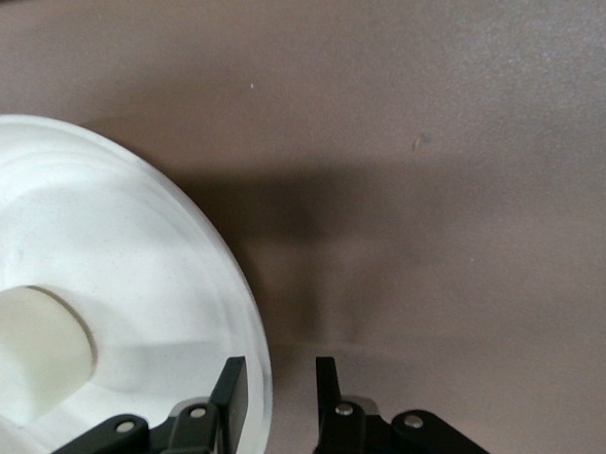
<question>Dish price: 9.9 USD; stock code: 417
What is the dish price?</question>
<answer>9.9 USD</answer>
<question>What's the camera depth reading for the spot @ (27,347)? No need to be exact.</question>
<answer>about 172 millimeters</answer>
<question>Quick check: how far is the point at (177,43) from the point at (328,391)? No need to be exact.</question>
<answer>about 136 millimeters</answer>
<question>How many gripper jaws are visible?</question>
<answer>two</answer>
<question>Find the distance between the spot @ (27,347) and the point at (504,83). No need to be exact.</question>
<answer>about 213 millimeters</answer>
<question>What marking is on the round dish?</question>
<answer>faint curved streaks</answer>
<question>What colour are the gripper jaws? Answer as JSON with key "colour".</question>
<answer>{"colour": "black"}</answer>
